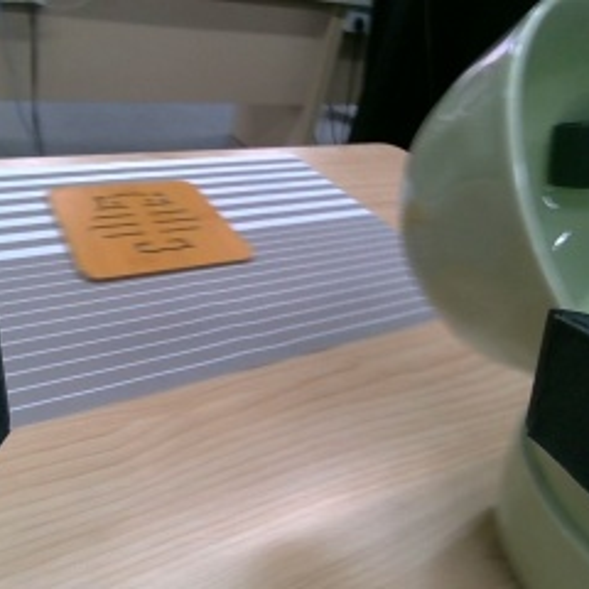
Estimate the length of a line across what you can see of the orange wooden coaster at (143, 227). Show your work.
Physical size ≈ 13.5 cm
Opposite edges: (66, 234), (225, 223)
Size in pixels = √((225 - 66)² + (234 - 223)²) = 159 px
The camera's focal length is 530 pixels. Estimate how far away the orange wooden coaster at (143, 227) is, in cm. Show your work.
Depth = focal length · physical size / size in pixels = 530 · 13.5 / 159 = 45.0 cm
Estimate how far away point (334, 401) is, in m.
0.32
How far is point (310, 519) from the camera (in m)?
0.26
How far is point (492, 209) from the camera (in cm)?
15.3
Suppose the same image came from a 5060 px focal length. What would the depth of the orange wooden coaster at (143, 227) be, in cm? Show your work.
Depth = focal length · physical size / size in pixels = 5060 · 13.5 / 159 = 429.6 cm
